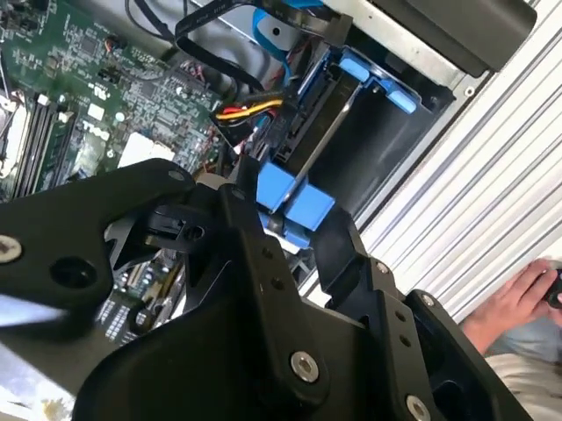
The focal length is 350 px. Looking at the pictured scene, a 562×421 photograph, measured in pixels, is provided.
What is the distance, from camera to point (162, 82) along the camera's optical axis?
0.315 m

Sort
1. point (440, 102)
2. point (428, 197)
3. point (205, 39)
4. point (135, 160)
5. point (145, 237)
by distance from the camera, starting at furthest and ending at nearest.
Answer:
point (428, 197), point (135, 160), point (205, 39), point (440, 102), point (145, 237)

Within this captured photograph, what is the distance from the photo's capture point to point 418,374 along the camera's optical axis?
0.247 ft

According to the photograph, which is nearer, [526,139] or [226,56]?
[226,56]

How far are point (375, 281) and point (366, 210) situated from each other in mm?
102

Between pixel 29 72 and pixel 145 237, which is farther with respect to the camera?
pixel 29 72

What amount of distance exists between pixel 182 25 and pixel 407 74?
11.4 cm

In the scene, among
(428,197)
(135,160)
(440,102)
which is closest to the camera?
(440,102)

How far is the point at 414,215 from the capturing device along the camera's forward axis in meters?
0.402

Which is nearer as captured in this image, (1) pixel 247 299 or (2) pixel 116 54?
(1) pixel 247 299

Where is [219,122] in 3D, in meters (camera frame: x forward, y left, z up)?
(0.188, 0.033, 0.047)

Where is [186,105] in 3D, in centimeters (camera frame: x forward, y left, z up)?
(32.4, 8.8, 9.8)

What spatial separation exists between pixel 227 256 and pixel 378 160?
0.545 feet

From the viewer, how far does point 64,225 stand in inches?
2.75

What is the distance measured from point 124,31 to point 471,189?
1.269 feet

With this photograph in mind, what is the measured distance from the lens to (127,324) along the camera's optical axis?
41.3 cm

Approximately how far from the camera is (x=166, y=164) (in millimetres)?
107

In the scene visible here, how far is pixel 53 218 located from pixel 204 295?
1.70 inches

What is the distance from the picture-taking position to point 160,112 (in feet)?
1.075

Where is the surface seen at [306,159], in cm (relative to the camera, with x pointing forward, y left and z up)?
(20.8, -1.6, 3.0)

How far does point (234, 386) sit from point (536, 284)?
647 millimetres

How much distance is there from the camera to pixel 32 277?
58mm

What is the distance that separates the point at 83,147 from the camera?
34.6cm
